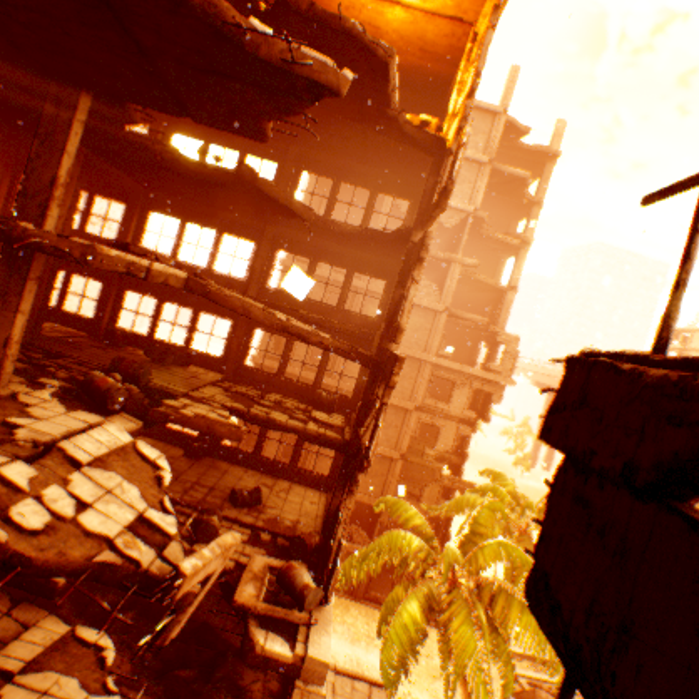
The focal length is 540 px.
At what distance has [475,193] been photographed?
1272 inches

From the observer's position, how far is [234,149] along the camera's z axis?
19.1 m

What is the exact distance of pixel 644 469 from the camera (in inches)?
70.4

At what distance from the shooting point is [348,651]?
2746 cm

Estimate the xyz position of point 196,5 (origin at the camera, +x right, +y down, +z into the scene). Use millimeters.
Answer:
(-1650, -3694, 5513)

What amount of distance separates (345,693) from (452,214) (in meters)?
25.5

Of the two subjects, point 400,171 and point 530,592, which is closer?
point 530,592

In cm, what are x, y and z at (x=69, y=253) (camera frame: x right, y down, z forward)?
(-395, -137, 731)

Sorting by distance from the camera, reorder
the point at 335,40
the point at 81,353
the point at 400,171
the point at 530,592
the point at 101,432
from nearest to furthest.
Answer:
1. the point at 530,592
2. the point at 101,432
3. the point at 335,40
4. the point at 81,353
5. the point at 400,171

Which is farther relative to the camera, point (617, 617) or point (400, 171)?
point (400, 171)

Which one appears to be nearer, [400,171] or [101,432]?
[101,432]

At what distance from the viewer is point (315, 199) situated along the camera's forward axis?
3716 centimetres

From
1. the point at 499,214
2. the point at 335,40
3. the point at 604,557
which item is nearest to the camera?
the point at 604,557

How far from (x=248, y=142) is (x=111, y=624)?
611 inches

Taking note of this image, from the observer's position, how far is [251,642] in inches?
395

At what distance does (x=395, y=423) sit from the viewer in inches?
1304

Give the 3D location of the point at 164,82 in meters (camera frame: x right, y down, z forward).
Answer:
(-2.82, -4.06, 7.83)

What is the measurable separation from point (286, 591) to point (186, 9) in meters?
10.2

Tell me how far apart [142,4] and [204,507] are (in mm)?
12483

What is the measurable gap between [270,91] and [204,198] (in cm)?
1094

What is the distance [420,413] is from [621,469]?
31.5 m

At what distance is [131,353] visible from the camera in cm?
1767

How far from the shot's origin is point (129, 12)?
591 cm
